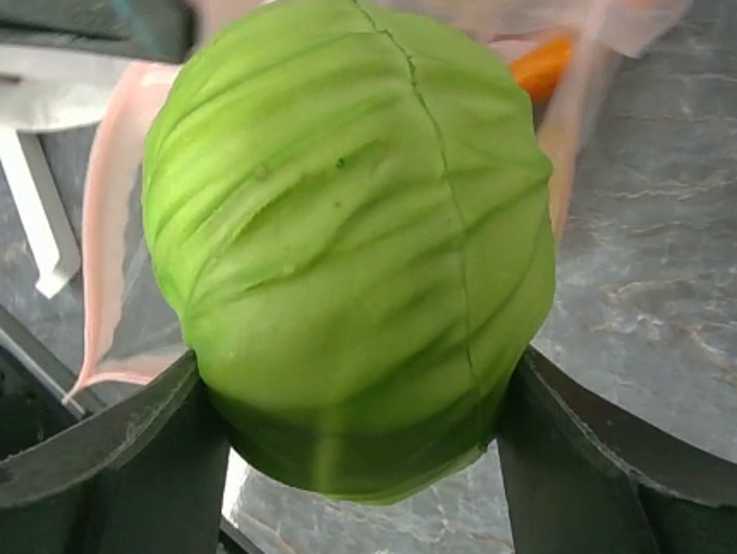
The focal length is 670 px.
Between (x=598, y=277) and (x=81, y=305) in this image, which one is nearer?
(x=598, y=277)

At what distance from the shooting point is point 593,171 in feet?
1.028

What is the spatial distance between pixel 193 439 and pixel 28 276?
53.4cm

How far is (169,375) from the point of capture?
0.383 ft

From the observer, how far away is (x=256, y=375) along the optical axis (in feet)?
0.348

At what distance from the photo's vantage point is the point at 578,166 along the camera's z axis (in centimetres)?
31.6

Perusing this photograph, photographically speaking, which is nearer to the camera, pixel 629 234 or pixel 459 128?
pixel 459 128

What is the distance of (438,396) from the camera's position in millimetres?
111

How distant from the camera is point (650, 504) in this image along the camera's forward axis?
0.209ft

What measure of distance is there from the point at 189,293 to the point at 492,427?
2.33 inches

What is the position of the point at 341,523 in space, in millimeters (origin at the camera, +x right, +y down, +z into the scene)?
(-16, 147, 406)

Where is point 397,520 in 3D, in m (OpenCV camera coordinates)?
(0.017, 0.137, 0.383)

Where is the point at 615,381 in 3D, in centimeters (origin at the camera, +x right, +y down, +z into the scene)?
(11.6, 4.8, 31.4)

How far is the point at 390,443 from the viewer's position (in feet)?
0.372

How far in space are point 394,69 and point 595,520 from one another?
70 mm

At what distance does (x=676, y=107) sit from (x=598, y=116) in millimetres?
34

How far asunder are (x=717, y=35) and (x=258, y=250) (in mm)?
265

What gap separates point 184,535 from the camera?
0.102 meters

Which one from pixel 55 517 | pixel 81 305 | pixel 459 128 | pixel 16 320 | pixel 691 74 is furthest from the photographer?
pixel 16 320

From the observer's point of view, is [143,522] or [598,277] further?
[598,277]

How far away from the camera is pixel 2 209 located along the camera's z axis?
23.18 inches

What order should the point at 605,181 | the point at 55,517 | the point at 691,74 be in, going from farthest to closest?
the point at 605,181 → the point at 691,74 → the point at 55,517

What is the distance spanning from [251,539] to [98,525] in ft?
1.335
